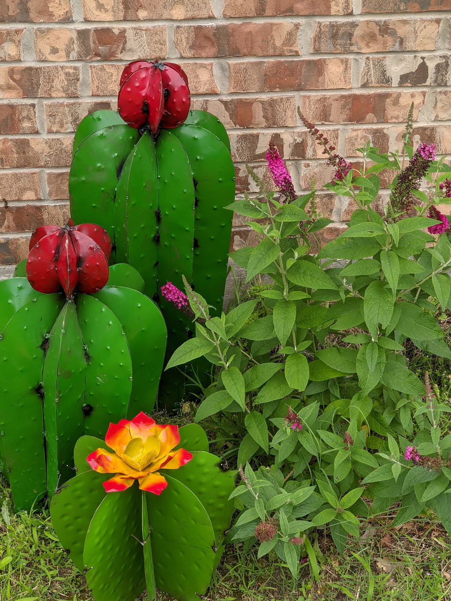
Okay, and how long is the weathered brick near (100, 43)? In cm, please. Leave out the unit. 24.9
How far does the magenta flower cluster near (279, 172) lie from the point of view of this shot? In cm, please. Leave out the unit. 117.0
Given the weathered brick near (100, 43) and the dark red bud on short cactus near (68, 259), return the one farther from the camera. weathered brick
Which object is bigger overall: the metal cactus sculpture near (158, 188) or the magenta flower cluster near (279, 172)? metal cactus sculpture
